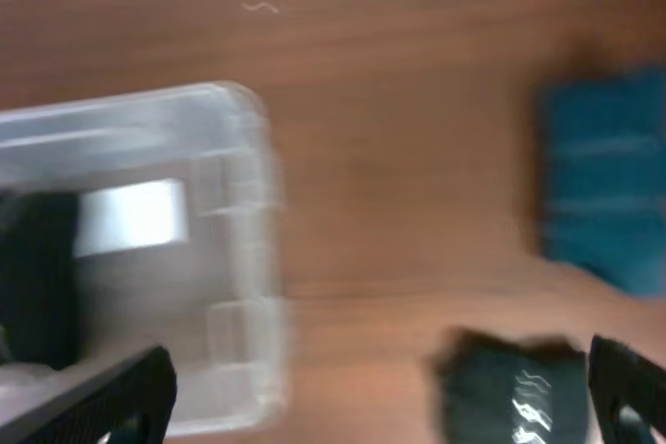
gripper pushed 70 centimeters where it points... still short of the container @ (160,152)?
no

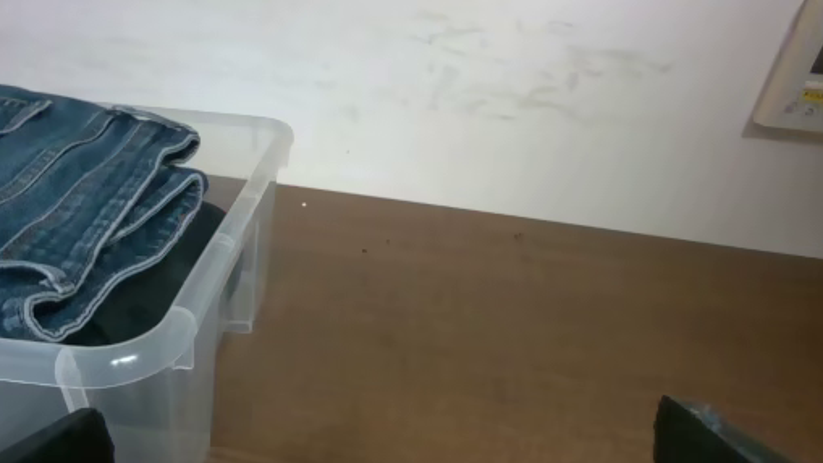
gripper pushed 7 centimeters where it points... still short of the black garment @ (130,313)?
yes

